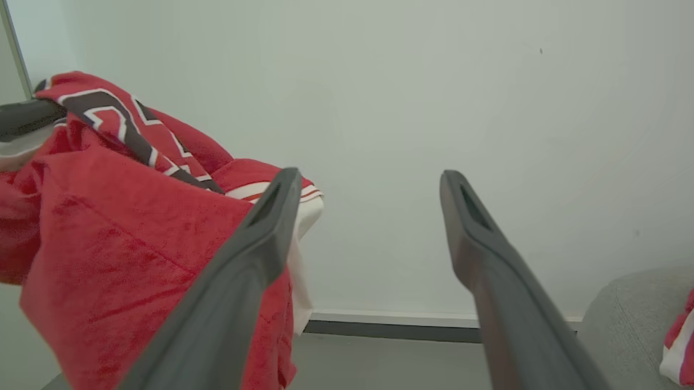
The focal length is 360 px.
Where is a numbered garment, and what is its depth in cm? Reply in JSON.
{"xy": [97, 227], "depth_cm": 13.5}
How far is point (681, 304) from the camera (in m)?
0.34
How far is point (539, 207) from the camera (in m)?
0.65
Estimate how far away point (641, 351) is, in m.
0.33
